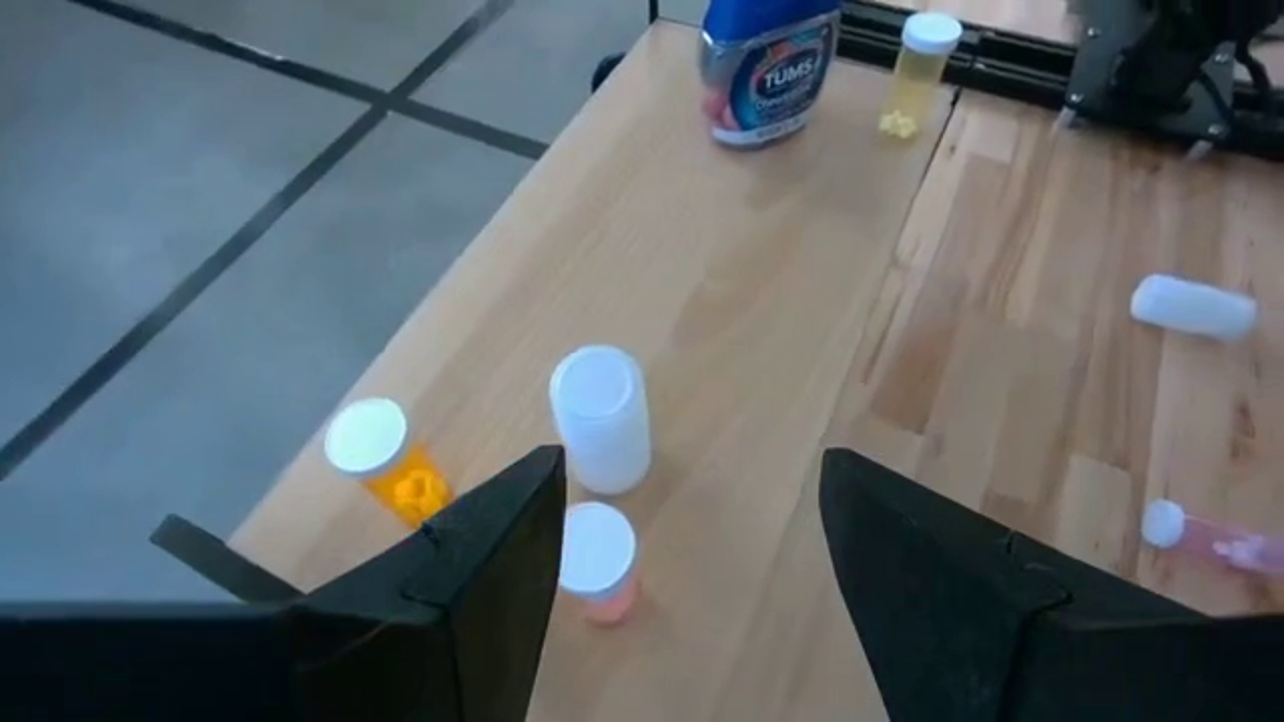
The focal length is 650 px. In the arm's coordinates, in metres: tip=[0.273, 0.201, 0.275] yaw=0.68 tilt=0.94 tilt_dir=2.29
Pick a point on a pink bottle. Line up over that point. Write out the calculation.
Pink bottle: at (594, 558)
Spot straight below the gripper: (698, 647)
Offset right in the picture ~ -0.029 m
Offset up in the picture ~ 0.012 m
Picture right, in the arm's axes = (cos(yaw), sin(yaw)) = (cos(0.68), sin(0.68)) = (0.778, 0.629)
Picture up, in the arm's axes = (-sin(yaw), cos(yaw)) = (-0.629, 0.778)
Move = offset right * picture right + offset up * picture up = -0.029 * (0.778, 0.629) + 0.012 * (-0.629, 0.778) = (-0.030, -0.009) m
Target = tip + move = (0.273, 0.201) + (-0.030, -0.009) = (0.243, 0.192) m
Length of the move = sqrt((-0.030)**2 + (-0.009)**2) = 0.031 m
Already lined up (within 0.02 m)? 0.031 >= 0.02, so no
